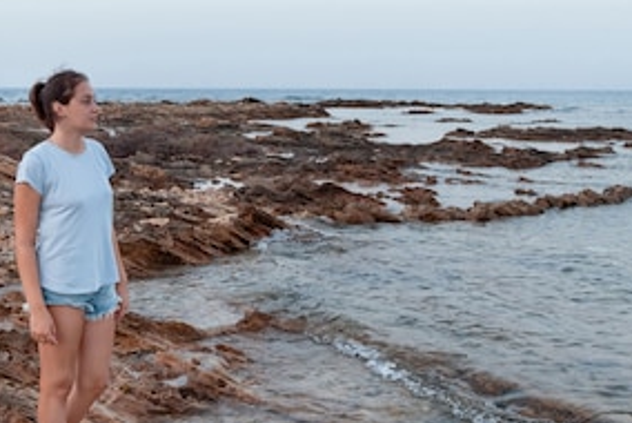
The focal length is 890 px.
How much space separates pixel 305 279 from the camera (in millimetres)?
12803

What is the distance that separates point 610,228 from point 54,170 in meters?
16.9

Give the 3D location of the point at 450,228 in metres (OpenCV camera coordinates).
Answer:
(2.78, 0.35, 18.74)

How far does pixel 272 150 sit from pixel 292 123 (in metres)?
21.1

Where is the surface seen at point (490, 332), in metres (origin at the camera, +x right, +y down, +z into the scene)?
(1.95, 1.36, 10.12)

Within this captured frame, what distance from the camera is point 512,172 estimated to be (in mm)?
32080

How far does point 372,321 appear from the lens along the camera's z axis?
34.4 feet

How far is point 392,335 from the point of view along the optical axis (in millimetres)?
9881

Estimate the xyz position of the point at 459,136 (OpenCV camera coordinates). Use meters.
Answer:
(7.39, -3.87, 46.61)

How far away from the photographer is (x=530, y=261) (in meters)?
15.1

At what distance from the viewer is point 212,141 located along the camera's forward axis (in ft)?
107

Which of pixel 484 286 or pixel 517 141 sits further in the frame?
pixel 517 141

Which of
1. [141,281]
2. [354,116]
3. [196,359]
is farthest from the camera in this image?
[354,116]

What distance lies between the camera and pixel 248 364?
8.49 m

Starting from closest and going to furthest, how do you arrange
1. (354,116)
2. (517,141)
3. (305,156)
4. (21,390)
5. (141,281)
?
(21,390) → (141,281) → (305,156) → (517,141) → (354,116)

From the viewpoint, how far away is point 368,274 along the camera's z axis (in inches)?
527

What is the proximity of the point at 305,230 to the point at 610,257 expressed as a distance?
554 cm

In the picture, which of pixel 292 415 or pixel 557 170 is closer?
pixel 292 415

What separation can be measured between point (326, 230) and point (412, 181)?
954 cm

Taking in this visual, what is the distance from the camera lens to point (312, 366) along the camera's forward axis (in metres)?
8.62

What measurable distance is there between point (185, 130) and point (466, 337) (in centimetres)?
3037

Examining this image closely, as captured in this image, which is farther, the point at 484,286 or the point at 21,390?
the point at 484,286

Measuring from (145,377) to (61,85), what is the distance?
340 centimetres
